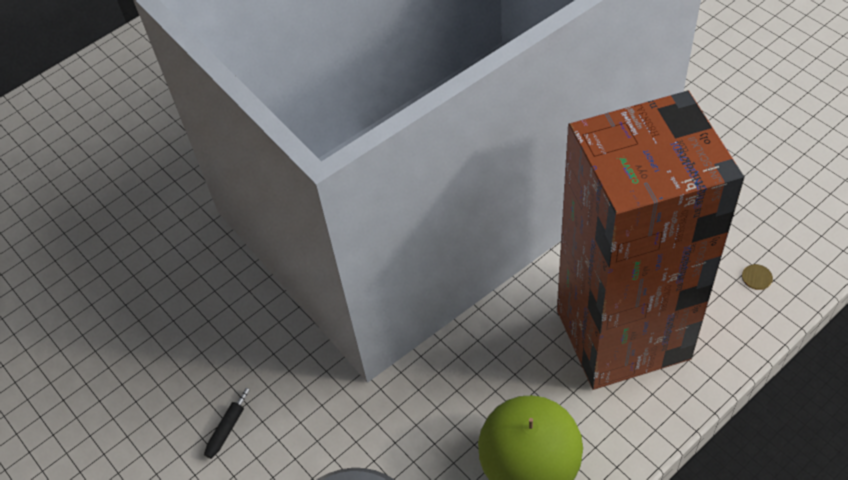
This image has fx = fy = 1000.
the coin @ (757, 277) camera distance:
722 millimeters
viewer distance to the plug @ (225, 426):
676 millimeters
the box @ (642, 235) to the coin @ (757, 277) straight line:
217 millimeters
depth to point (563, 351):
701 millimeters
